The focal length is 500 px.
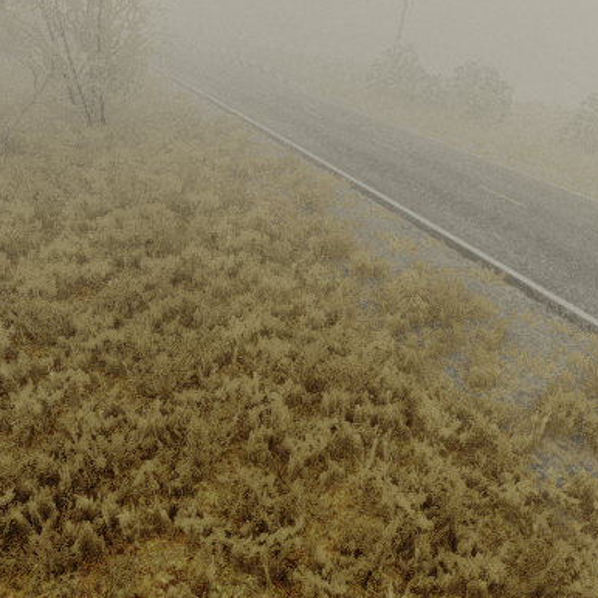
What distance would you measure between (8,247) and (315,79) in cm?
2927

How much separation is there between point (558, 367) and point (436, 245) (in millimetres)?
4113

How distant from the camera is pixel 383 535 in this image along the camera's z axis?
452 centimetres

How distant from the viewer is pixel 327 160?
16066 mm

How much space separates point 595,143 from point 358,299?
755 inches

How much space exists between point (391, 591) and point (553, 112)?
31.4 m

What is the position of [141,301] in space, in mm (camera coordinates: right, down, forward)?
(-2510, -13, 8147)

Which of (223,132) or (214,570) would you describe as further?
(223,132)

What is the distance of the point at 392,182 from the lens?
47.5 ft

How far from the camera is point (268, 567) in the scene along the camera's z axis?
4637 millimetres

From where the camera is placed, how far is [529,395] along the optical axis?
22.8 ft

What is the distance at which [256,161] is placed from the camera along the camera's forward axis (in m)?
14.6

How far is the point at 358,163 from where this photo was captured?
52.3 feet

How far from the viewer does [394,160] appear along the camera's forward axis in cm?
1659

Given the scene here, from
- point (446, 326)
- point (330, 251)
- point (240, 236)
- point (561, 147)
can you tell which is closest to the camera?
point (446, 326)

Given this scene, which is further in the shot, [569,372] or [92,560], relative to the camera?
[569,372]

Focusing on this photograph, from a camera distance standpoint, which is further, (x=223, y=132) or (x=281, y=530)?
(x=223, y=132)

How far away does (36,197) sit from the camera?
35.6 ft

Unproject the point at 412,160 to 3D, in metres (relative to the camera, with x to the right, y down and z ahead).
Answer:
(4.03, -4.93, 16.83)

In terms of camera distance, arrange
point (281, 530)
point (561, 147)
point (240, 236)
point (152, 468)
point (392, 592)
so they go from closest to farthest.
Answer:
point (392, 592)
point (281, 530)
point (152, 468)
point (240, 236)
point (561, 147)

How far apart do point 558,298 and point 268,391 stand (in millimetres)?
6175

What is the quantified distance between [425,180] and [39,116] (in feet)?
45.3
